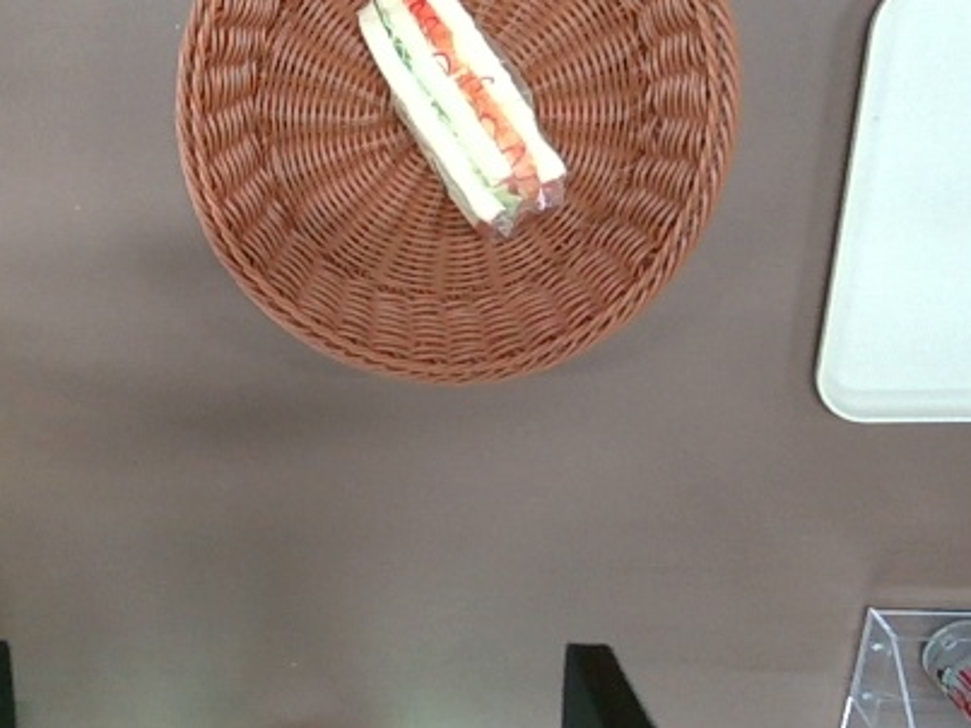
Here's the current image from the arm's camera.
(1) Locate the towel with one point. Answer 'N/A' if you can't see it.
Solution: N/A
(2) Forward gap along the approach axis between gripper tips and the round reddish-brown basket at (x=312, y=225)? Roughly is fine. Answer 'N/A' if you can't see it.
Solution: 16 inches
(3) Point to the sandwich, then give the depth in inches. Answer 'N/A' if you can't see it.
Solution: (x=461, y=100), 18 inches
